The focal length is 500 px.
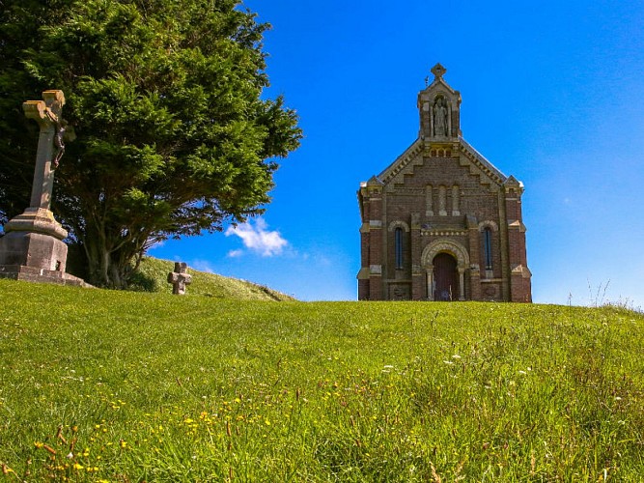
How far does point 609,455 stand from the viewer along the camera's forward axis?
350cm

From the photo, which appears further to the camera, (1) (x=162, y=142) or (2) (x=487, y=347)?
(1) (x=162, y=142)

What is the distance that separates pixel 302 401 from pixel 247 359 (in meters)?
3.08

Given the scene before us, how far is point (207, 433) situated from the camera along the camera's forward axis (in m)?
3.64

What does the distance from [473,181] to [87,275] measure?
74.3 ft

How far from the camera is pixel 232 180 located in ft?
62.5

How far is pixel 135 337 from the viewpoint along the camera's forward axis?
9.16m

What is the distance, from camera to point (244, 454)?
3205 mm

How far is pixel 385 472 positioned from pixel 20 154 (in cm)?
2003

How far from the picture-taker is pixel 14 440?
4.27 m

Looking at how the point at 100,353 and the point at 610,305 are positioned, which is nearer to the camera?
the point at 100,353

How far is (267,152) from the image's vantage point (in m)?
23.1

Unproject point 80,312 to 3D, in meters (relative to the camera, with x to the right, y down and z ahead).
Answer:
(-5.47, 1.61, 11.23)

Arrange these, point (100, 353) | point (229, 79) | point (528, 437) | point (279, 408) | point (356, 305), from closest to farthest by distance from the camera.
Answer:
1. point (528, 437)
2. point (279, 408)
3. point (100, 353)
4. point (356, 305)
5. point (229, 79)

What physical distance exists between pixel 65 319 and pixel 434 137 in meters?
26.4

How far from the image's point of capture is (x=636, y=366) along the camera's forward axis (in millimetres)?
5898

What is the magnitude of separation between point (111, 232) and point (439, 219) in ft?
61.6

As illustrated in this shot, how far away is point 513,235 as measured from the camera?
1162 inches

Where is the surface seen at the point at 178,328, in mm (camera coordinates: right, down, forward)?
(-2934, 1782, 10117)

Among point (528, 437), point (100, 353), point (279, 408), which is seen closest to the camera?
point (528, 437)

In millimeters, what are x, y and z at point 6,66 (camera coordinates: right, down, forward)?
(-11943, -6629, 18766)

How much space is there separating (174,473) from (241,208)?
61.5ft

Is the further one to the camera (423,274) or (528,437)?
(423,274)
